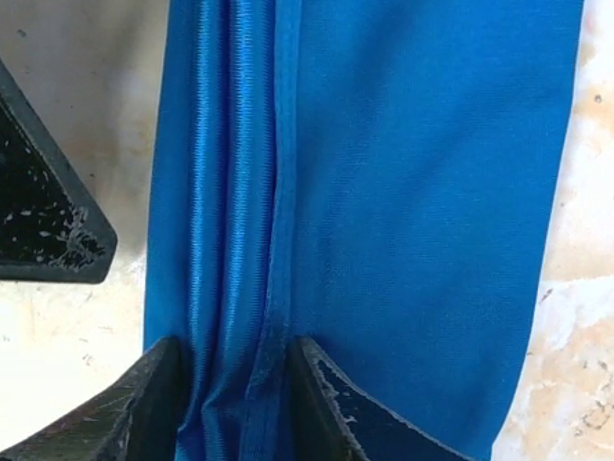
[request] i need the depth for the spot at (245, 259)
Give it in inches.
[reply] ~5.5 in
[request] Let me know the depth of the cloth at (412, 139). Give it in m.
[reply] ~0.148 m
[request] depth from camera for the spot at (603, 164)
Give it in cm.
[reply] ~15.4 cm
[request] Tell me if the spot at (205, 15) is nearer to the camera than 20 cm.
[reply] yes
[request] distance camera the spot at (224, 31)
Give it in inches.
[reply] ~5.4 in
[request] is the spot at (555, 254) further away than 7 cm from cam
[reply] yes
